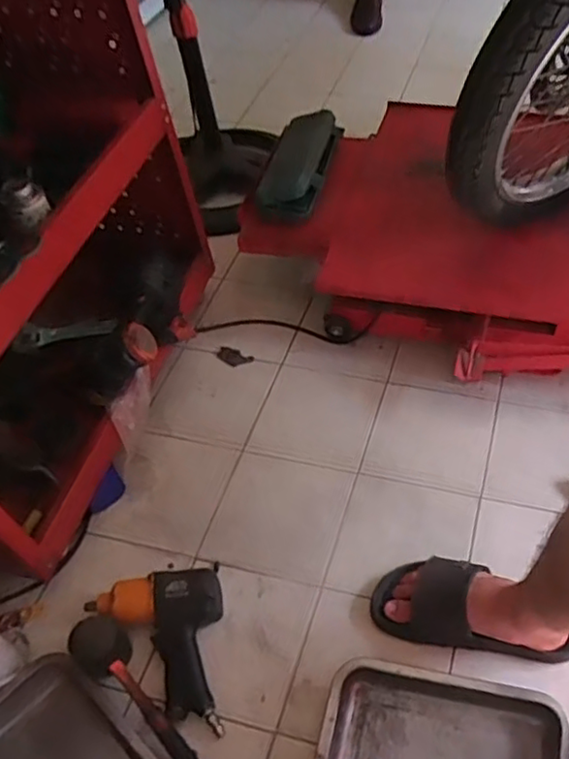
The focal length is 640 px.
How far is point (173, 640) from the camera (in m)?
0.817
